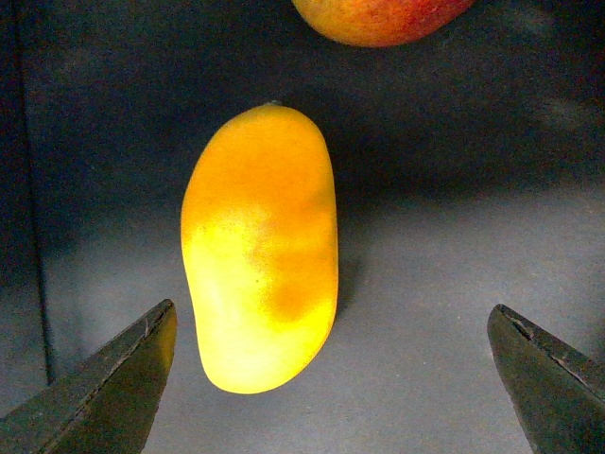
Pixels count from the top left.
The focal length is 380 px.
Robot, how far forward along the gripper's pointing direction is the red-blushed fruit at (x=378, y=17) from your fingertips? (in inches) 2.9 in
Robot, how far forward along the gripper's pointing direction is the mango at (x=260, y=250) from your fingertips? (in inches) 1.1 in
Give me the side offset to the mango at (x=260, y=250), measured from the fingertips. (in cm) 2.2 cm left
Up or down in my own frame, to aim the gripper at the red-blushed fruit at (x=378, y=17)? up
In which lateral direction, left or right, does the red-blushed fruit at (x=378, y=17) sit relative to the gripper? right
